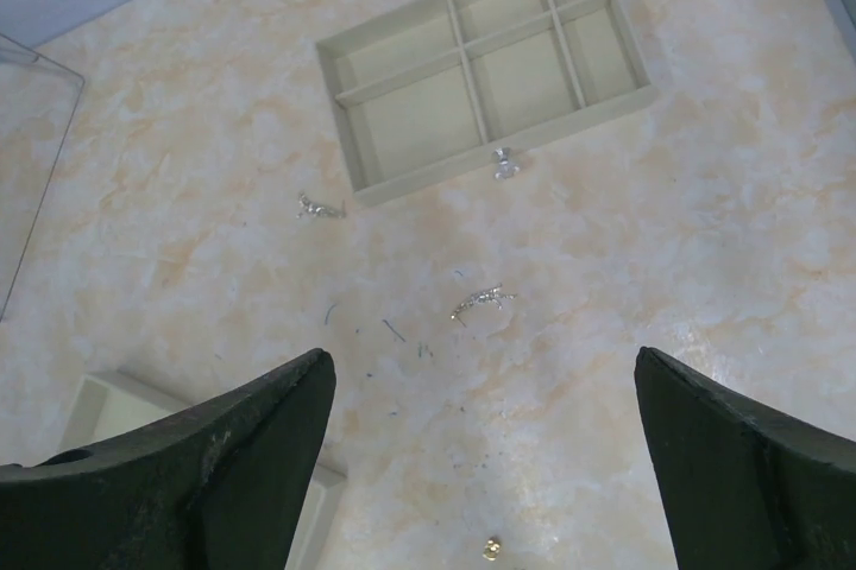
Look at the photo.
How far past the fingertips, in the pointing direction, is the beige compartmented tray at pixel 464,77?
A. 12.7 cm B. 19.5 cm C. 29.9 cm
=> C
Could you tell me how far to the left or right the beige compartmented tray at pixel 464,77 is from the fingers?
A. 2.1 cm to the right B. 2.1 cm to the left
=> B
